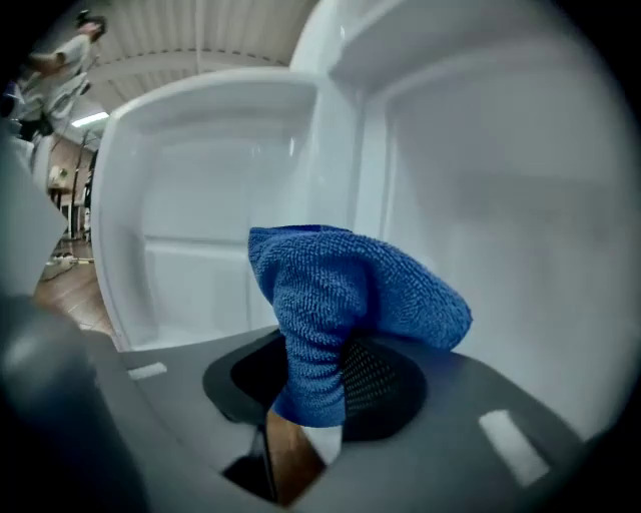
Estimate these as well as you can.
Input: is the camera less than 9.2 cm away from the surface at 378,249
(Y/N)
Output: Y
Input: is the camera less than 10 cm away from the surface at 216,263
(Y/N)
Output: N
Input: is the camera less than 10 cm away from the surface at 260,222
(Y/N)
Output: N
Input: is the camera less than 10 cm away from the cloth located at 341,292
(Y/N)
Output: Y
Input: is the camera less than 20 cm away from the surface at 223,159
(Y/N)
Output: Y
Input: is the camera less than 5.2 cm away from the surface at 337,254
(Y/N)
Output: N
